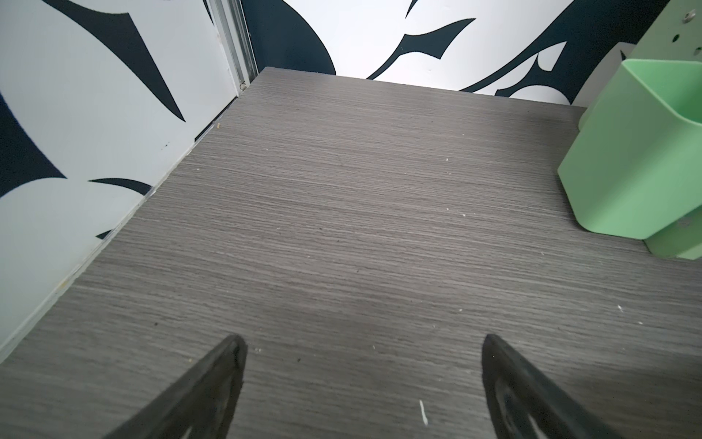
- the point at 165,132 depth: 308 mm
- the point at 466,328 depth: 165 mm
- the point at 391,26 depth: 361 mm
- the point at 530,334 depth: 164 mm
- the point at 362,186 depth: 243 mm
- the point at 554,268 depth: 196 mm
